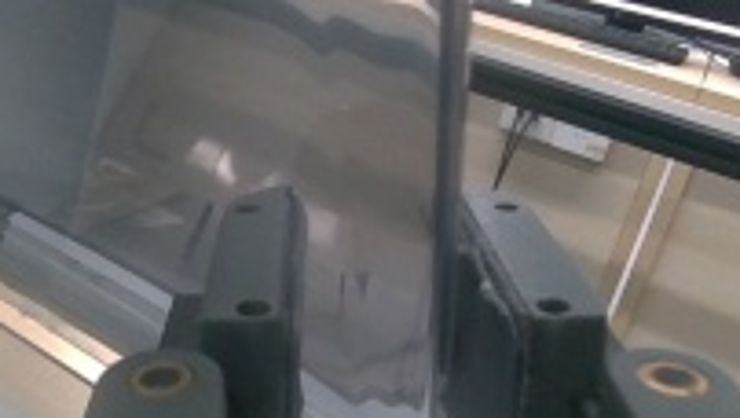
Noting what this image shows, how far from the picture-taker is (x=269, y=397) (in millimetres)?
75

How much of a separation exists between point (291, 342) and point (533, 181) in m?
1.273

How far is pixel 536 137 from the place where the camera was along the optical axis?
50.70 inches

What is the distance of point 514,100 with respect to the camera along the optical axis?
94.8 cm

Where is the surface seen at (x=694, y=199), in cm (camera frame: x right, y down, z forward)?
(48.5, -1.4, 124.4)

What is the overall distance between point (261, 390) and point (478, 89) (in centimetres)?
91.2

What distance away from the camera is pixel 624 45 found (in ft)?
4.666

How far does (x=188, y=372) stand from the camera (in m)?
0.067

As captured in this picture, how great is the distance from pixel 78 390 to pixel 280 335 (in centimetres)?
13.9

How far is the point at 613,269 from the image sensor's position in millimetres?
1314

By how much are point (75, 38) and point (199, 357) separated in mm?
86

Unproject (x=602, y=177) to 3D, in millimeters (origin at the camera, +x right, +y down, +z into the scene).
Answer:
(359, -49, 1276)

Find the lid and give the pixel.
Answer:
(78,42)

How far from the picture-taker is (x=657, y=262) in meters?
1.293

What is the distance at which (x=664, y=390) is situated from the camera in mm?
69
